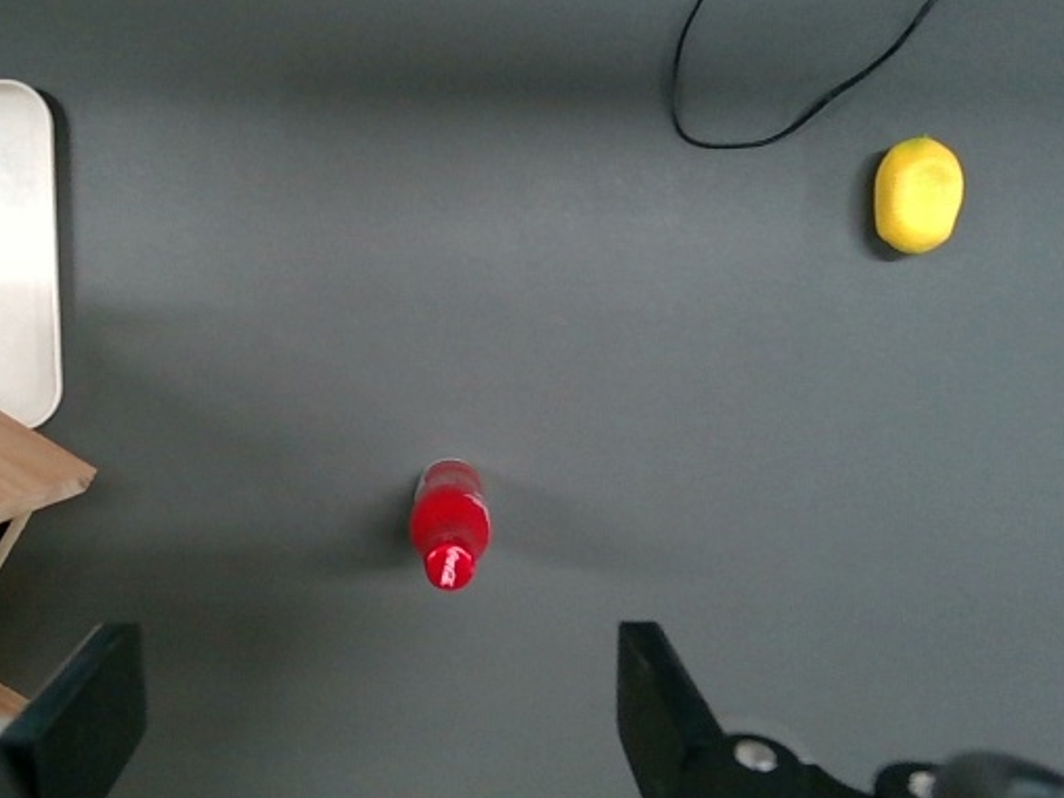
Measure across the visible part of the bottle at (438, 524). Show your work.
Real size ≈ 4.8 cm
Endpoints: (411, 524), (489, 524)
Size in pixels = 489 - 411 = 78 px
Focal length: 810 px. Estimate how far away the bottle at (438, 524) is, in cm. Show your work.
Depth = focal length * real size / size in pixels = 810 * 4.8 / 78 = 49.8 cm
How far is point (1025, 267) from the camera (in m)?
0.61
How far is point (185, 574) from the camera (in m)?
0.64
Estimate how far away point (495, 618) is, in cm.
63.8
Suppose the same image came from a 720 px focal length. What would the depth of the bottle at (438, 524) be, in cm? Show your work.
Depth = focal length * real size / size in pixels = 720 * 4.8 / 78 = 44.3 cm
